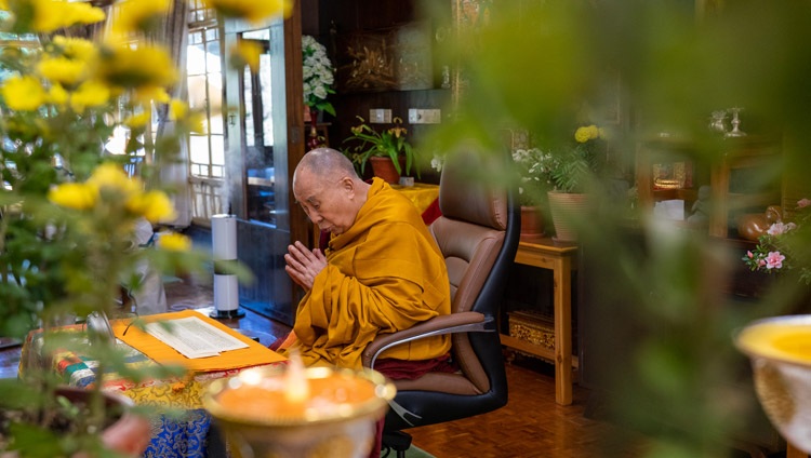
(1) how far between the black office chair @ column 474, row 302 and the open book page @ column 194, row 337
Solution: around 2.5 ft
